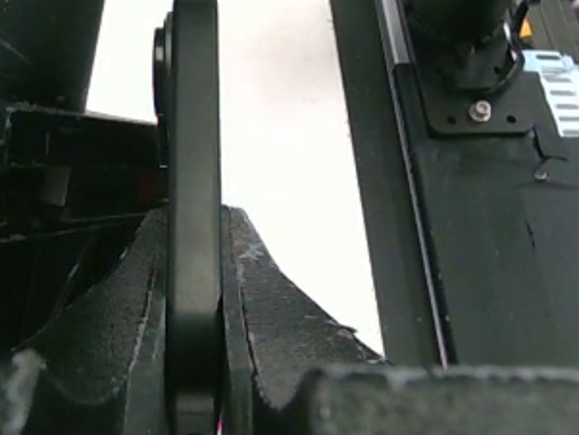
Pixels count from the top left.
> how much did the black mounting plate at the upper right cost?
Can't tell its cost from the photo.
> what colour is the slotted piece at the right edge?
pale blue
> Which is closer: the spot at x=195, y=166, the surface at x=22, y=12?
the spot at x=195, y=166
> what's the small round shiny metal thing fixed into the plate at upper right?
a screw or bolt head
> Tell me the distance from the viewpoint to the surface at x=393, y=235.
47.2 centimetres
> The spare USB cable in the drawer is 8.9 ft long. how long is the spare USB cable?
8.9 ft
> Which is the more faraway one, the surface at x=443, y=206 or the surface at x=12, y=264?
the surface at x=443, y=206
